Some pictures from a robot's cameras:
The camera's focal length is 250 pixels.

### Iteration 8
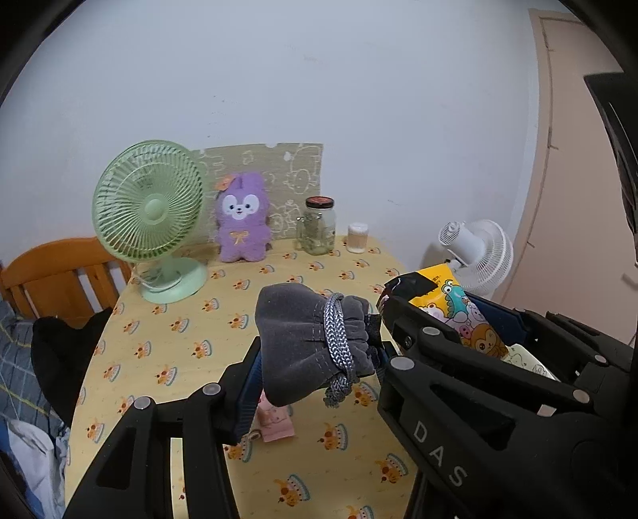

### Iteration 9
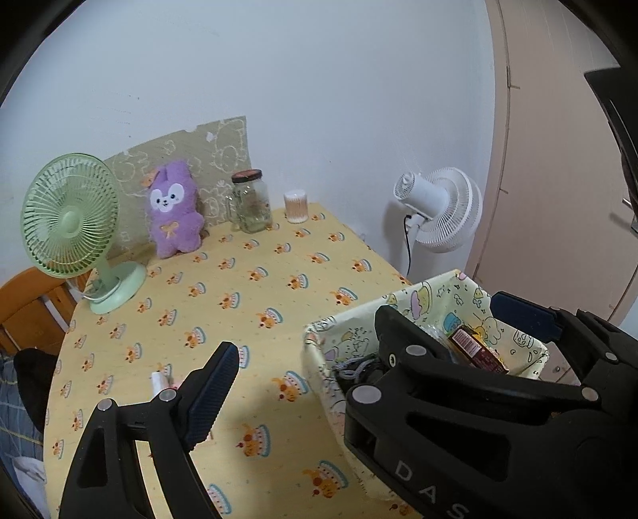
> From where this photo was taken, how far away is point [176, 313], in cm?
~36.3 centimeters
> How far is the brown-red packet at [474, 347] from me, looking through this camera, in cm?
~19.5 centimeters
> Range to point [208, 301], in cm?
~38.4 centimeters
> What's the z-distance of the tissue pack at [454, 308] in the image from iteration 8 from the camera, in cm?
~11.9 centimeters
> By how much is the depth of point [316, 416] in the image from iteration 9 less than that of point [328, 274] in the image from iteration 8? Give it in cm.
33.6 centimeters
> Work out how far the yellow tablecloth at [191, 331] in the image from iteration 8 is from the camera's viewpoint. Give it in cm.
~38.8 centimeters
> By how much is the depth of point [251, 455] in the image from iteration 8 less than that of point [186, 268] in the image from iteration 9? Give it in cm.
23.7 centimeters
